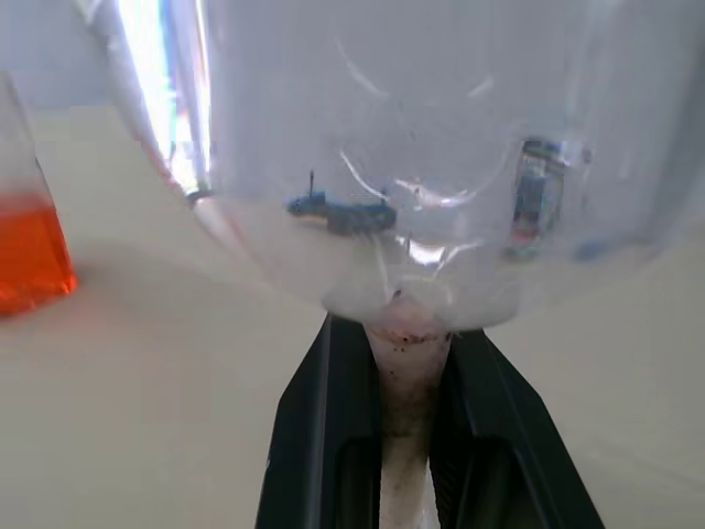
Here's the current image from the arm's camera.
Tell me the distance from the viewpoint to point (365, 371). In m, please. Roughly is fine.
0.06 meters
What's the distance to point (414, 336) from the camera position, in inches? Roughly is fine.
2 inches
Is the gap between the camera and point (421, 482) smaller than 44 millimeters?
nope
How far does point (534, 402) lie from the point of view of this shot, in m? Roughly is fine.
0.06 meters
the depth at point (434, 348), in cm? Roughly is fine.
6 centimeters
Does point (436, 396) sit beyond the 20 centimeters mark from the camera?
nope
